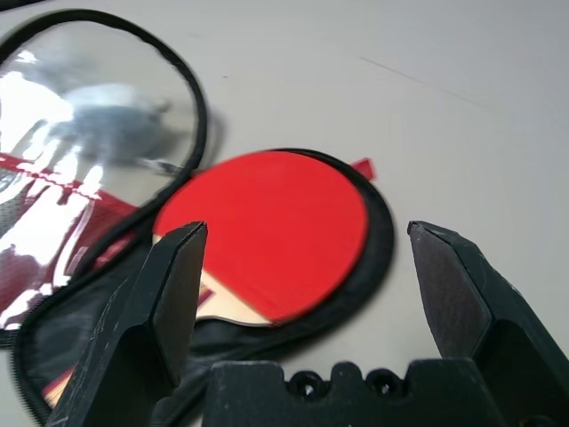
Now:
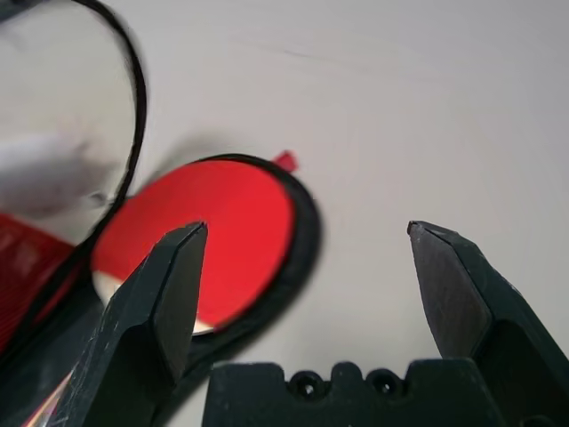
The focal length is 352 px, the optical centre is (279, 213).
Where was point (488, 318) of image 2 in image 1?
on the gripper
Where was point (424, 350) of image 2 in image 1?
hidden
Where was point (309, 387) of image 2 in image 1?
on the gripper
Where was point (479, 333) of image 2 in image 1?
on the gripper
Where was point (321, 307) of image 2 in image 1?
[391, 322]
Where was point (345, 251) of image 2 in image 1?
hidden
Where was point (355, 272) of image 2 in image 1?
hidden
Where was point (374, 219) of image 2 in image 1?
hidden
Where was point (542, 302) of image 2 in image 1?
out of view
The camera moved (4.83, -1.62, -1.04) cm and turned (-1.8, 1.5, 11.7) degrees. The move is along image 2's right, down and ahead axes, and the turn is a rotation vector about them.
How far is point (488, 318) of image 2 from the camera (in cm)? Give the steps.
Match in image 1: it moves with the camera, so can't triangulate
Depth by eye ≈ 7.6 cm
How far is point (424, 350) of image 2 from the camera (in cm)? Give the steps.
Match in image 1: hidden, so can't triangulate
Depth by eye ≈ 20.8 cm
